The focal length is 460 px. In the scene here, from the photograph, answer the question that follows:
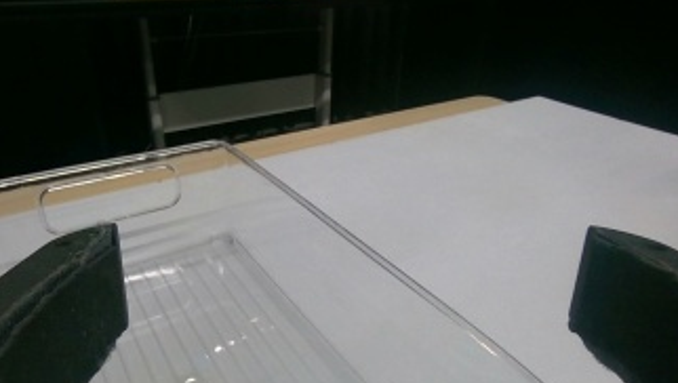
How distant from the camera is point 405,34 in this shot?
170.0 cm

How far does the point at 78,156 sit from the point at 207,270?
1.244 meters

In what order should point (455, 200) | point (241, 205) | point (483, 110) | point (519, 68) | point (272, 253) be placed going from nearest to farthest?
point (272, 253) < point (241, 205) < point (455, 200) < point (483, 110) < point (519, 68)

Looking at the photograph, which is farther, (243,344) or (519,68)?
(519,68)

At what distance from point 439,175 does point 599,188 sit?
0.512ft

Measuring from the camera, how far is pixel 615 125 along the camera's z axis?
0.660m

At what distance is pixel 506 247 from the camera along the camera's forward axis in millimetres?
361

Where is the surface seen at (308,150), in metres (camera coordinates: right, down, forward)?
(-0.035, -0.045, 0.507)

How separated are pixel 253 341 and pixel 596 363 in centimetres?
19.3

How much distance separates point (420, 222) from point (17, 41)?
127.8 cm

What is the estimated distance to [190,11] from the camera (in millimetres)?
1267

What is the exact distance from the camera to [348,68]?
180.3cm

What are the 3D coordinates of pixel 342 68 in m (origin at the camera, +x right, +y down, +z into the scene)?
(0.008, -0.480, 1.807)

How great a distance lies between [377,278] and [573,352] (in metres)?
0.144

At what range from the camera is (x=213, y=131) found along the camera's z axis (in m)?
2.009

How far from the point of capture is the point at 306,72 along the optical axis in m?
1.888

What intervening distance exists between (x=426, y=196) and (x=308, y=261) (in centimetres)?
15.3

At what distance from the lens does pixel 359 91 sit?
1.828 meters

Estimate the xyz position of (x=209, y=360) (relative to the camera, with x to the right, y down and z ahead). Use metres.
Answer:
(-0.070, 0.092, 0.238)

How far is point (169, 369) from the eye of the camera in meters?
0.230

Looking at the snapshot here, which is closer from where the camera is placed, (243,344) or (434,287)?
(243,344)

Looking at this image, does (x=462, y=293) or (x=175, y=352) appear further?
(x=462, y=293)

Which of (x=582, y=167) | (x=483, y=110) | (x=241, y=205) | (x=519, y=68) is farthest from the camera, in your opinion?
(x=519, y=68)
